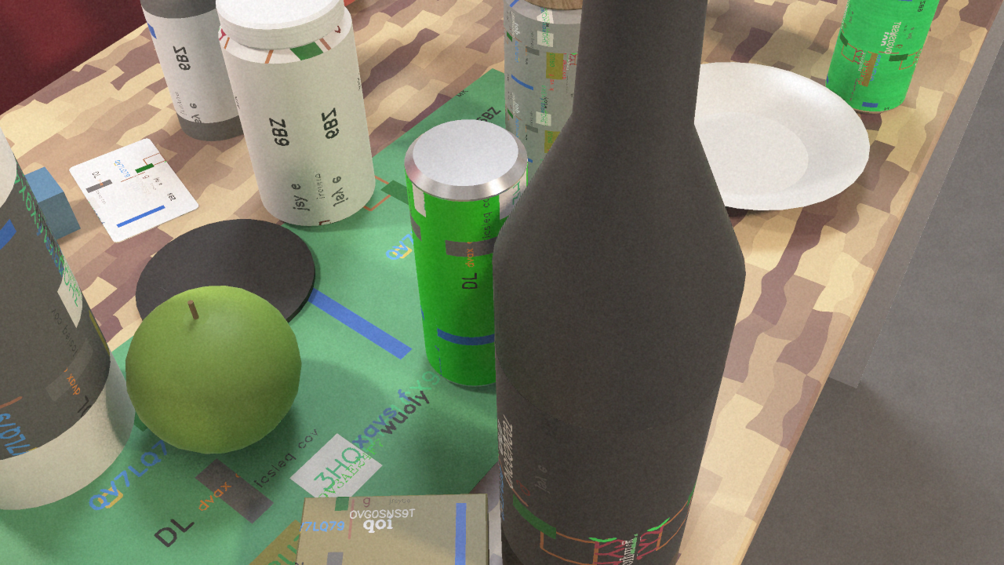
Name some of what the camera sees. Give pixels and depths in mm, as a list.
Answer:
- can (460, 238): 406 mm
- jar (300, 106): 501 mm

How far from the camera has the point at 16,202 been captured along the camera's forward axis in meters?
0.36

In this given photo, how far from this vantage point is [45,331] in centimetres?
39.2

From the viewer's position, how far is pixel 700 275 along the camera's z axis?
25.8 cm

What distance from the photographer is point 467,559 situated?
390 millimetres

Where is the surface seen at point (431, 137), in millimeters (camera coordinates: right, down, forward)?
(-30, -63, 412)

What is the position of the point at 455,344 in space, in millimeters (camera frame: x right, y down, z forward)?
(-23, 30, 459)

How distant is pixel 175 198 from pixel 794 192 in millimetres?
380

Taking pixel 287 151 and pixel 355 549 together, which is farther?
pixel 287 151

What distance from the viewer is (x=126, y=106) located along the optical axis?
65.9cm

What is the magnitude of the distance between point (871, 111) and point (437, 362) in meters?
0.35

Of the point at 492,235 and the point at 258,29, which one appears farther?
the point at 258,29

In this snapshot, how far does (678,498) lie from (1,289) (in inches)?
10.48

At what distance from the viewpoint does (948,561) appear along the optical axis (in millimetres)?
1228

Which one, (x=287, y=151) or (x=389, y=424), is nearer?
(x=389, y=424)

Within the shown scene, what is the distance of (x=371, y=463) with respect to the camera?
1.495 ft

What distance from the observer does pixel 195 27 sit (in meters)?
0.57

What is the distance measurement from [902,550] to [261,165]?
1048 mm
